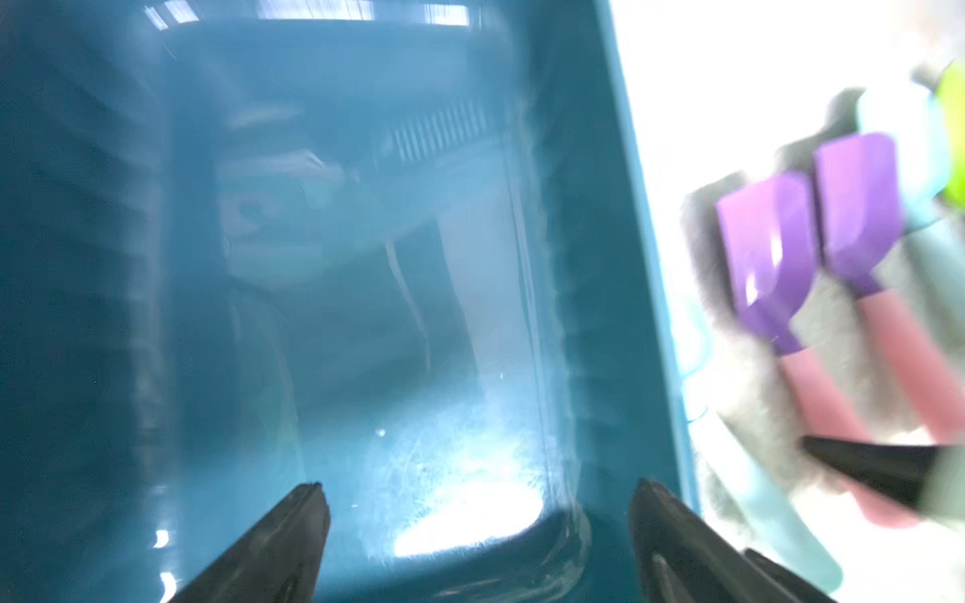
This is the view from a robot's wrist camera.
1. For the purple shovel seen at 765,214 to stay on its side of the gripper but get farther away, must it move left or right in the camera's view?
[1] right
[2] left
1
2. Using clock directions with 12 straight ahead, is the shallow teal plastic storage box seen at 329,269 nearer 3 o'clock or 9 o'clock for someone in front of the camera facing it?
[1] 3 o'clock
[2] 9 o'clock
1
